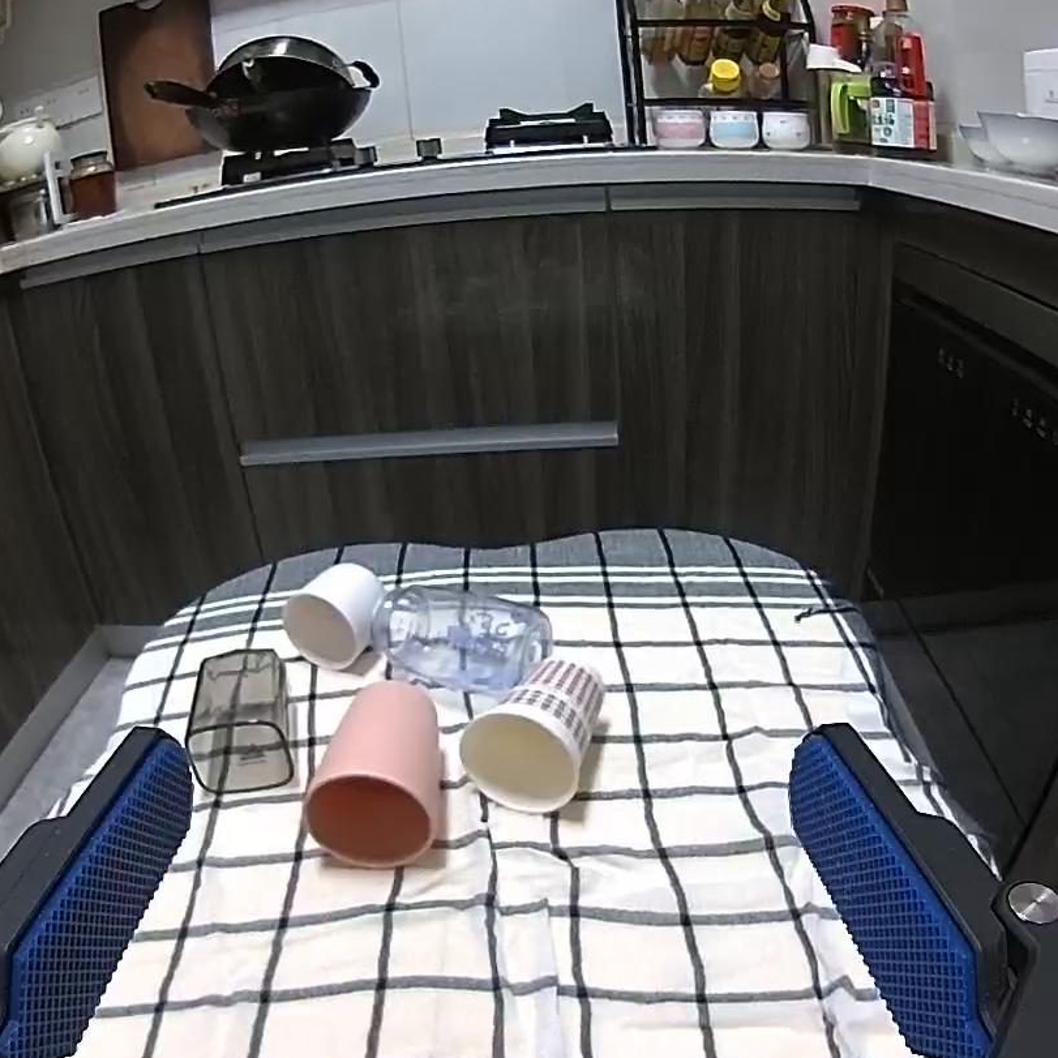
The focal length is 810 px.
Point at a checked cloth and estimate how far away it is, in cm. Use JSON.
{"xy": [479, 988], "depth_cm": 35.0}
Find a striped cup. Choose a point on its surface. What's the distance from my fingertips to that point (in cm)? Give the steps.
Where the fingertips would meet: at (498, 737), depth ≈ 12.9 cm
Striped cup: at (534, 736), depth ≈ 44.8 cm
Forward = object depth - fingertip depth = 44.8 - 12.9 = 31.9 cm
Right of the fingertips ≈ 2.3 cm
Down from the fingertips ≈ 8.9 cm
Straight-line distance = √(forward² + right² + down²) = √(31.9² + 2.3² + 8.9²) = 33.2 cm
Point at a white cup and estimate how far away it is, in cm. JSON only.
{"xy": [335, 612], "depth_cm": 58.5}
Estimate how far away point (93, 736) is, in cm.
126.6
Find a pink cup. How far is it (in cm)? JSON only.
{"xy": [377, 775], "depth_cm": 40.4}
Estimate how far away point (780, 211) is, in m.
1.00
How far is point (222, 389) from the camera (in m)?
1.19
